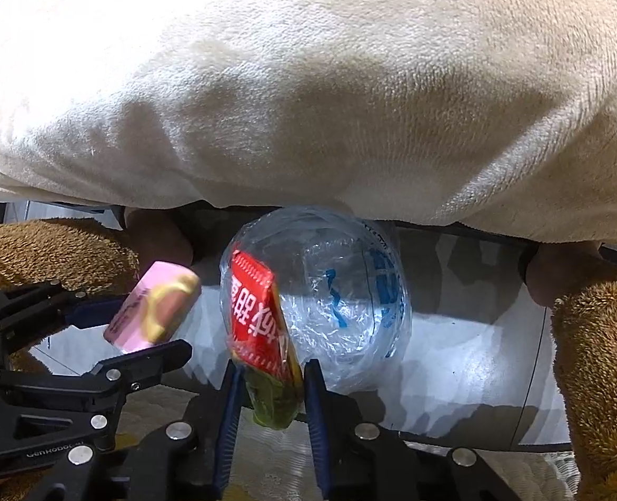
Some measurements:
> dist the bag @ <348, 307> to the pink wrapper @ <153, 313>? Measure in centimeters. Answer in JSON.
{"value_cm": 38.3}
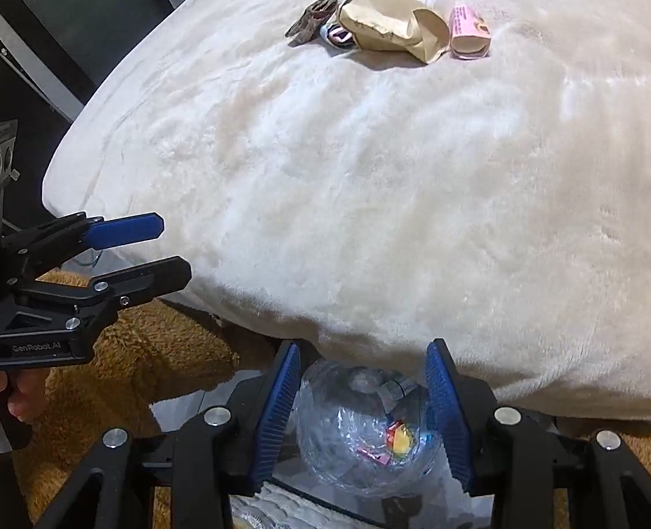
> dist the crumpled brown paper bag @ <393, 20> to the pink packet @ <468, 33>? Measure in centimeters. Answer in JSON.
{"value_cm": 6.5}
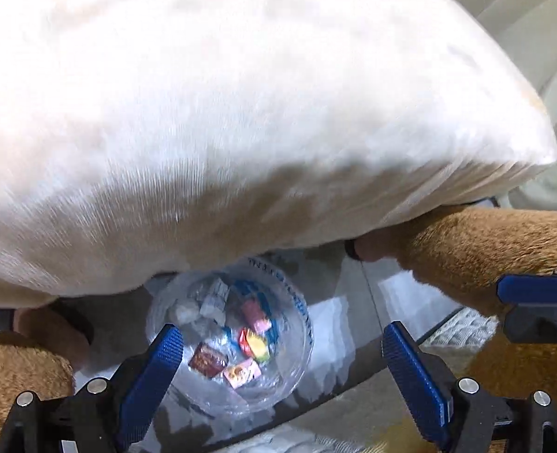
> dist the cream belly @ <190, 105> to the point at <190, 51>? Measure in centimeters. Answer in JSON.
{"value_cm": 3.3}
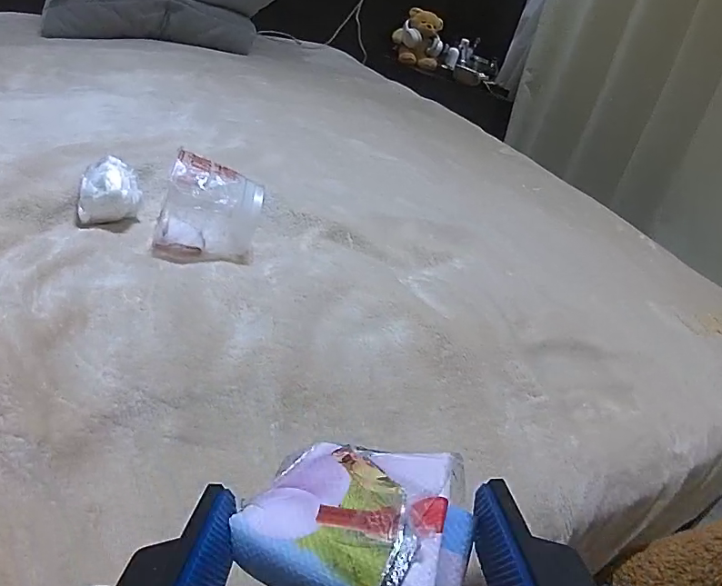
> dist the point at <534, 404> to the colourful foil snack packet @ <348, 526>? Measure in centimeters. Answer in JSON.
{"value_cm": 30.5}
